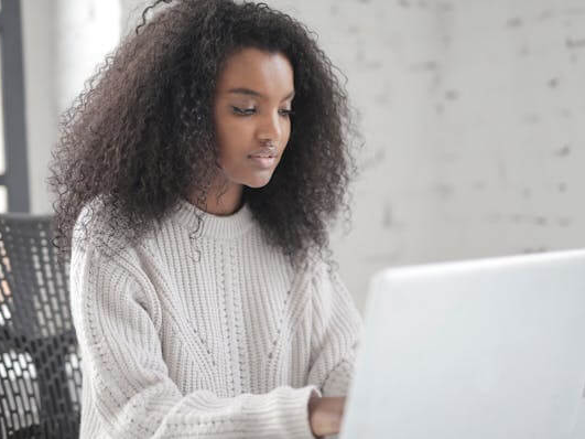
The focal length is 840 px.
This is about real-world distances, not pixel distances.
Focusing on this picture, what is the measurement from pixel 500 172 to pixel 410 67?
44cm

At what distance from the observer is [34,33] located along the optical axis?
222 centimetres

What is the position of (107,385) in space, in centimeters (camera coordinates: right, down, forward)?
(-25, 22, 112)

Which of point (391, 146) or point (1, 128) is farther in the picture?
point (391, 146)

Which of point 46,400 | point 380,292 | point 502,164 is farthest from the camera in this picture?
point 502,164

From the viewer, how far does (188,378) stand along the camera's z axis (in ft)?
4.06

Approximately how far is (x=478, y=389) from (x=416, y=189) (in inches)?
77.0

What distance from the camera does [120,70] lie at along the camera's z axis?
132 centimetres

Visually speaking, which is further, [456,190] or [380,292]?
[456,190]

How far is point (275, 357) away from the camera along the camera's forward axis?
1345 millimetres

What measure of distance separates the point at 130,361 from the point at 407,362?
514 millimetres

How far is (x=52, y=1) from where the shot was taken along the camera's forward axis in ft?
7.32

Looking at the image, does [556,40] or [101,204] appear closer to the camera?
[101,204]

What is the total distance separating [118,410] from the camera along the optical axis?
1.13 meters

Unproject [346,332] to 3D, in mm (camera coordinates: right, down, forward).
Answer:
(91, 191, 1426)

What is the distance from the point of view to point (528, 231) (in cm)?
252

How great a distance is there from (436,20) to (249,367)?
1733 millimetres

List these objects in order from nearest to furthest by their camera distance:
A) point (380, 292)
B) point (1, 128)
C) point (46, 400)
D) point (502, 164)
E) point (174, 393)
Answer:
point (380, 292) < point (174, 393) < point (46, 400) < point (1, 128) < point (502, 164)

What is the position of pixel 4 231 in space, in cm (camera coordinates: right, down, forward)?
(-53, 2, 154)

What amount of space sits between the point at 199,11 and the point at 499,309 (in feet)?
2.33

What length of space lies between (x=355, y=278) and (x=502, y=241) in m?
0.47

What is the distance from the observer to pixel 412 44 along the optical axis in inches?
106

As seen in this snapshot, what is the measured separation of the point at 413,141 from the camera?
272 cm
